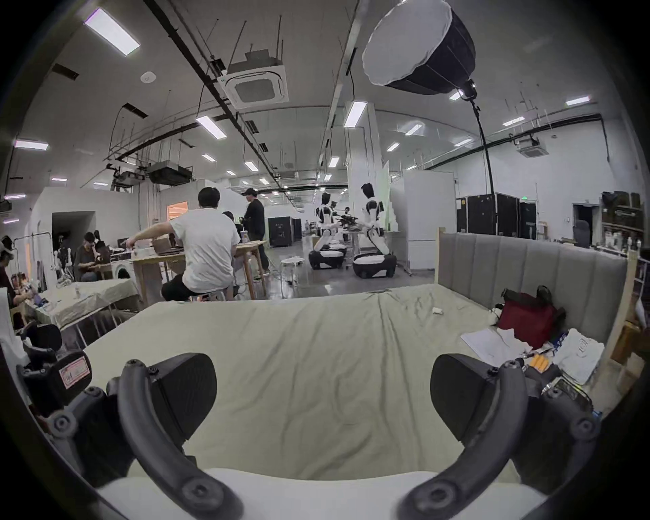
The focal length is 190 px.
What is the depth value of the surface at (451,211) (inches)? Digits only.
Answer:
112.2
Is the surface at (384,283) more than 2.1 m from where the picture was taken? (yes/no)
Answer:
yes
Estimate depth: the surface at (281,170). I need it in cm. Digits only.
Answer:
800.7
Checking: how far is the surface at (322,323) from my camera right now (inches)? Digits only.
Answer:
31.7
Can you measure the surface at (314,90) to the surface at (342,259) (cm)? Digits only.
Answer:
482.1
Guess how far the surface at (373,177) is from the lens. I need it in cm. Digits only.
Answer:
563.0
